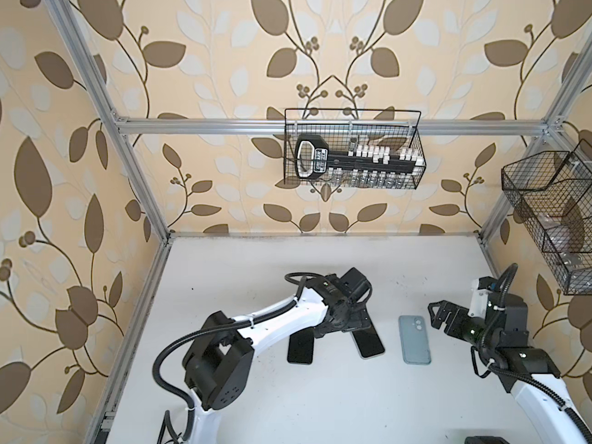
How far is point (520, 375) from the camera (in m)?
0.529
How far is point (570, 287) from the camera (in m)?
0.675
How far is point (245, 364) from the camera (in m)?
0.487
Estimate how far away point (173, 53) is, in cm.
81.4
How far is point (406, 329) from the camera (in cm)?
98.7
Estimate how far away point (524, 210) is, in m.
0.825
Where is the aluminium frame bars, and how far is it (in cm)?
(124, 128), 94.2 cm
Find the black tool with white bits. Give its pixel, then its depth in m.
(313, 157), 0.848 m
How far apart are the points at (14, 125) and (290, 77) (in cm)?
59.1
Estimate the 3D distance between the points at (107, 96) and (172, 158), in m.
0.215
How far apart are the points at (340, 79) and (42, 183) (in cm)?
73.0
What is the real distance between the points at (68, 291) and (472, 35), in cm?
110.5
